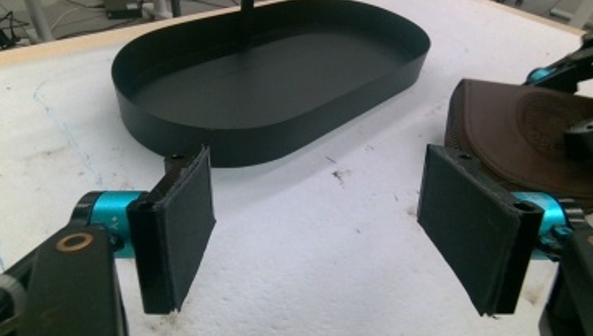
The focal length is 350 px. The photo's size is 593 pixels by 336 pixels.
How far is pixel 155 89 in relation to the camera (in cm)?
27.2

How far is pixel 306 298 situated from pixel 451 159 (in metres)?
0.099

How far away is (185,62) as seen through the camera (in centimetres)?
30.2

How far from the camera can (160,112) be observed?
253mm

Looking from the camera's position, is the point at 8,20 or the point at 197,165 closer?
the point at 197,165

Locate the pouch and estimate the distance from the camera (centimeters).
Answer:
[508,125], 22.5 centimeters

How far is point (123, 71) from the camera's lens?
252mm

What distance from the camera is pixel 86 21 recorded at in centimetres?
175.9

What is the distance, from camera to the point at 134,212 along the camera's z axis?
0.233ft

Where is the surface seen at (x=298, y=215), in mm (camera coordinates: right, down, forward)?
(1, 27, 198)

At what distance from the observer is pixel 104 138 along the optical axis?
0.225 metres

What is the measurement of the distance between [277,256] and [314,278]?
0.071 ft

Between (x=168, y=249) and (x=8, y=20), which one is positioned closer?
(x=168, y=249)

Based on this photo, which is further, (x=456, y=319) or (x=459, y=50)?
(x=459, y=50)

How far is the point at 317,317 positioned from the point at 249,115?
15.6 centimetres

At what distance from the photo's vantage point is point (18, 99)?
0.244m

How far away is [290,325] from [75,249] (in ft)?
0.364

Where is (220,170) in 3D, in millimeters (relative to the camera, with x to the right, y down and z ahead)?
(-47, 1, 216)
